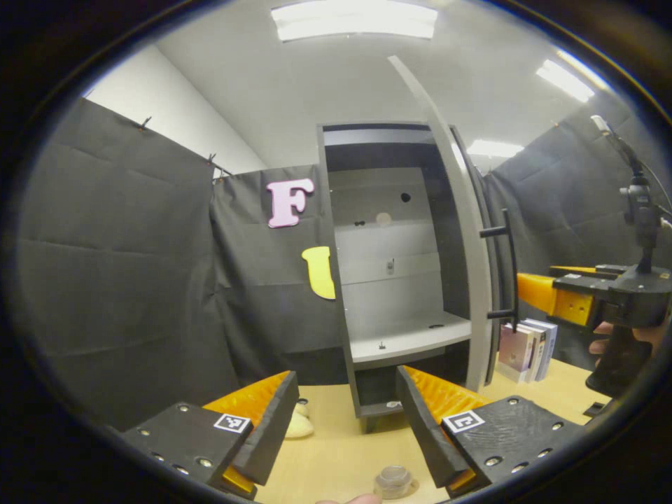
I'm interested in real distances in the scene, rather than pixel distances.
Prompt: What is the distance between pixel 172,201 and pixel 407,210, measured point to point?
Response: It comes to 45.2 in.

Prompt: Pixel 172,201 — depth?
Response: It's about 36.2 in away.

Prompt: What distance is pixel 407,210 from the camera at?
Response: 32.1 in from the camera.

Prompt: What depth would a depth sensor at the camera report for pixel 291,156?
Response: Pixel 291,156 sits about 119.9 in away.

